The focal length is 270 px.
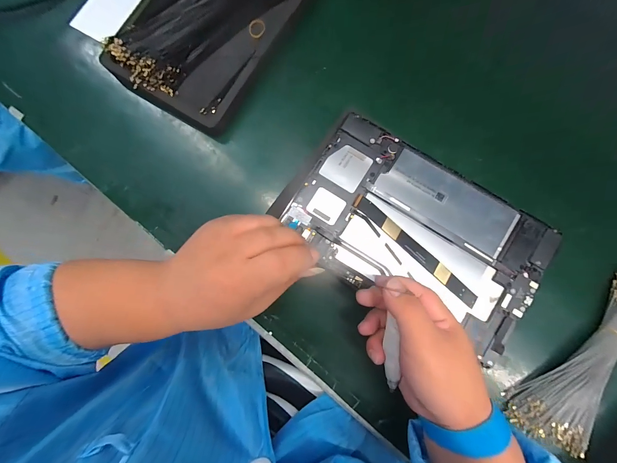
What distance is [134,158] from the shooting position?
0.311 meters

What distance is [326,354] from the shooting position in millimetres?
283

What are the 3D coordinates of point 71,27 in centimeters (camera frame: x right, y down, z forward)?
(-27.8, -24.0, 32.0)

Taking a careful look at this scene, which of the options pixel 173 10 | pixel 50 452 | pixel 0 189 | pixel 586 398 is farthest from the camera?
pixel 0 189

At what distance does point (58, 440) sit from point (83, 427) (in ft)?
0.048

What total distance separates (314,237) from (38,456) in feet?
0.744

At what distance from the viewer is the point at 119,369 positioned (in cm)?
23.8

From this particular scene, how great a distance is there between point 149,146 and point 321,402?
1.127 feet

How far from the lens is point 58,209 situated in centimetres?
105.8

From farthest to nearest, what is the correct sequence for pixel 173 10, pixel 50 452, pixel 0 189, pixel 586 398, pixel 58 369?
1. pixel 0 189
2. pixel 173 10
3. pixel 586 398
4. pixel 58 369
5. pixel 50 452

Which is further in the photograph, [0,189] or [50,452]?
[0,189]

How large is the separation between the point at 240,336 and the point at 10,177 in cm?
137.8

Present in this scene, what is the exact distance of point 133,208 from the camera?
298 millimetres

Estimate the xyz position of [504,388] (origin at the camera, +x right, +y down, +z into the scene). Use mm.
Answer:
(198, 158, 274)

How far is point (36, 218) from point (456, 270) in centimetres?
141.0

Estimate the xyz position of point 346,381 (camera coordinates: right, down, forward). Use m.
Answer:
(0.039, 0.154, 0.280)

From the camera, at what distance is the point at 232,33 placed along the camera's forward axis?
0.311m

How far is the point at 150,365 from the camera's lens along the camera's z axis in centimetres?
25.9

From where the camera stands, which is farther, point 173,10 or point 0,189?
point 0,189

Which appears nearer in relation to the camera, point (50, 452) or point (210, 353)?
point (50, 452)

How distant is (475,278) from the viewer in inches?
10.21

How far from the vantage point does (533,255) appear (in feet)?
0.846

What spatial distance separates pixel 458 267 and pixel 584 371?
152 millimetres
